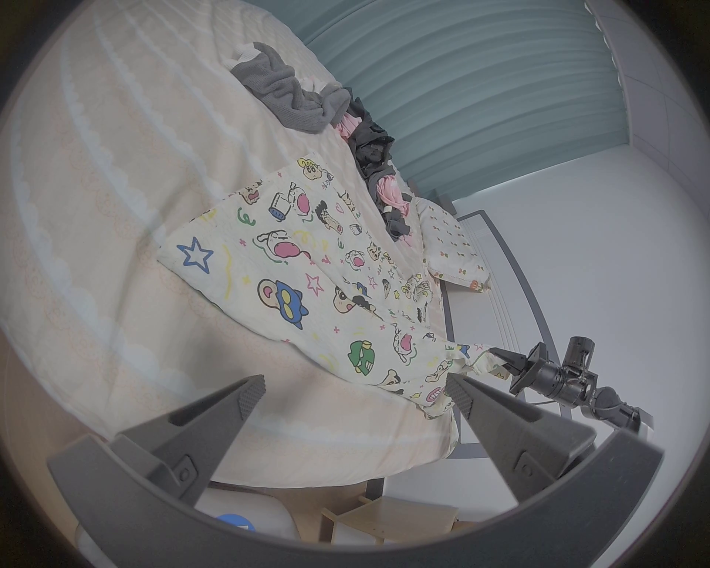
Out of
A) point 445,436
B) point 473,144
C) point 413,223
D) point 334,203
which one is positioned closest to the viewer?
point 334,203

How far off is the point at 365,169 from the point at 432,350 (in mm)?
485

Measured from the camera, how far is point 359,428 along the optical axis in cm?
21.4

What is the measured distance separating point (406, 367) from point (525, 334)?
74.9 centimetres

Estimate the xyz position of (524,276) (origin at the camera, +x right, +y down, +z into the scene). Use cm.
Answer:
(86.9, -4.1, 77.6)

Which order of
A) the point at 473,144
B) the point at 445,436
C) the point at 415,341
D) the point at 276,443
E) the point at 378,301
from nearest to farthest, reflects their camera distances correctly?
the point at 276,443, the point at 415,341, the point at 378,301, the point at 445,436, the point at 473,144

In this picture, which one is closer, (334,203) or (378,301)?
(334,203)

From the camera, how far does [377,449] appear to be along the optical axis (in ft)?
0.742

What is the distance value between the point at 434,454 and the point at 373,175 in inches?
31.20

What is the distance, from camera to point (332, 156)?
385 millimetres

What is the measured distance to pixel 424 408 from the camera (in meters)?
0.360

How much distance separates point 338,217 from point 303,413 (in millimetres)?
289

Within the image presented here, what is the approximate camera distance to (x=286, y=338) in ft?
0.542

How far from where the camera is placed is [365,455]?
0.672ft

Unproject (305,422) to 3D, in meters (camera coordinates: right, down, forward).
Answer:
(-0.047, 0.135, 0.159)

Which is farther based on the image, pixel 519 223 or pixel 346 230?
pixel 519 223

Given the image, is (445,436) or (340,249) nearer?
(340,249)

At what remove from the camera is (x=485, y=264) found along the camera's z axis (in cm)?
95.2

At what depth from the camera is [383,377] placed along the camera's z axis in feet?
0.835

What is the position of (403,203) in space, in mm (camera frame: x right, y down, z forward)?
(146, -238, 533)

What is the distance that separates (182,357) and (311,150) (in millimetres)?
372

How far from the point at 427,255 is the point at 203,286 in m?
0.852

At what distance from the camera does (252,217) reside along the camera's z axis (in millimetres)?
173
